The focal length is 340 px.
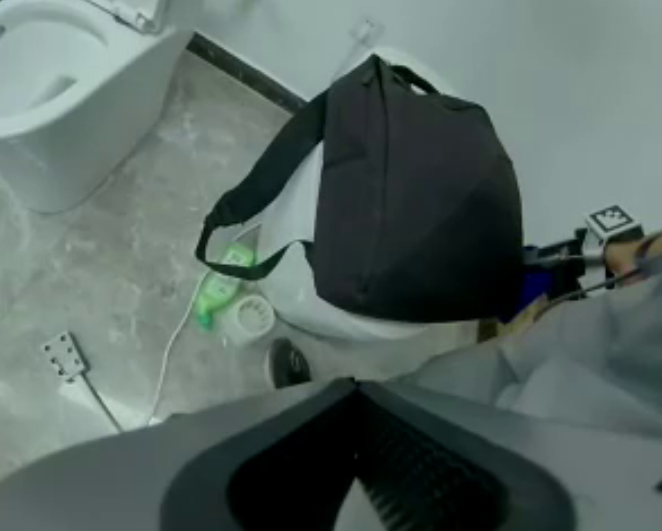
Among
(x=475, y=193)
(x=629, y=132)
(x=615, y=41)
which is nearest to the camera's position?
(x=475, y=193)

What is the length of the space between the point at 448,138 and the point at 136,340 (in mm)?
772

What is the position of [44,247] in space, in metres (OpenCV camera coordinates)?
(-0.694, -0.024, 0.695)

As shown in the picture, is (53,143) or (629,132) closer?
(53,143)

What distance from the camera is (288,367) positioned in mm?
837

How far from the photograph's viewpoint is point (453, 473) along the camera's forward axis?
0.07 meters

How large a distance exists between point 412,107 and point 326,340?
695mm

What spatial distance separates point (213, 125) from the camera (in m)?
1.03

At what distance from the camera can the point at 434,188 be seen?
0.40 meters

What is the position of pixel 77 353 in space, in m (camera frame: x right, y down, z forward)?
(-0.537, 0.201, 0.641)

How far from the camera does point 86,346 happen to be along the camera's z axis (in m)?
0.69

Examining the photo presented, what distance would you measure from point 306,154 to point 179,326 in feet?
1.73

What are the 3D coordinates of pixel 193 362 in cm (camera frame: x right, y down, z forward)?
(-32.6, 23.6, 78.6)

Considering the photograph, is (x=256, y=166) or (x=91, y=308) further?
(x=91, y=308)

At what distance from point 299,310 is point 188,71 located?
0.95 meters

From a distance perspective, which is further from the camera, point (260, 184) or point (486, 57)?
point (486, 57)

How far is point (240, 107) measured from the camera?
1098mm

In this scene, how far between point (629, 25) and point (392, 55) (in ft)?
2.15

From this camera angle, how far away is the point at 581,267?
1.346ft

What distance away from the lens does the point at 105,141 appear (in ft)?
2.19

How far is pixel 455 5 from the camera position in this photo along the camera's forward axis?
0.72 meters

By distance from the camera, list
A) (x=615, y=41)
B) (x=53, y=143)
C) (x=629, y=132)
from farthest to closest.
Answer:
(x=629, y=132), (x=615, y=41), (x=53, y=143)

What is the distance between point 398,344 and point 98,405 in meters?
0.83
